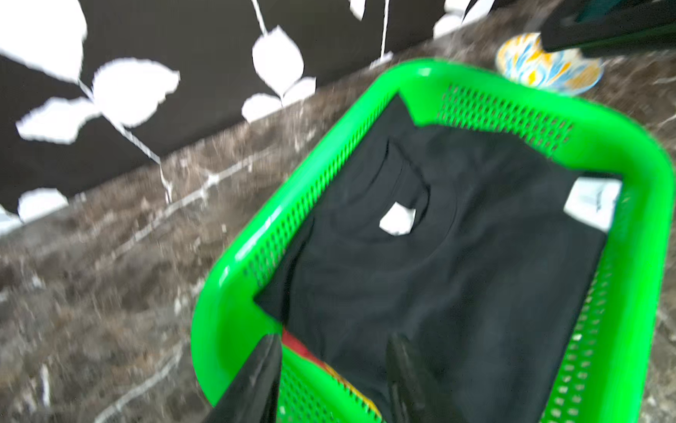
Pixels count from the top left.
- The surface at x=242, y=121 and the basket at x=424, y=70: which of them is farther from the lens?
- the surface at x=242, y=121
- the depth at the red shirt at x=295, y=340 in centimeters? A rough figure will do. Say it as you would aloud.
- twenty-four centimetres
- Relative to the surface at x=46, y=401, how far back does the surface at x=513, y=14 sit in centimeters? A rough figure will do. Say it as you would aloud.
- twenty-two centimetres
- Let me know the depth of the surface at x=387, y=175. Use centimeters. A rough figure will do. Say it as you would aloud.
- twenty-eight centimetres
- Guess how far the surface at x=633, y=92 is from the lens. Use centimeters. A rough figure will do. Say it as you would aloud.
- thirty-seven centimetres
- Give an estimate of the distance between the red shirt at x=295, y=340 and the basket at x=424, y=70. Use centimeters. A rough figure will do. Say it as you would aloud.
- twenty-nine centimetres
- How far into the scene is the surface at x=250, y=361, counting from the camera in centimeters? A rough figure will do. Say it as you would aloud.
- eight centimetres
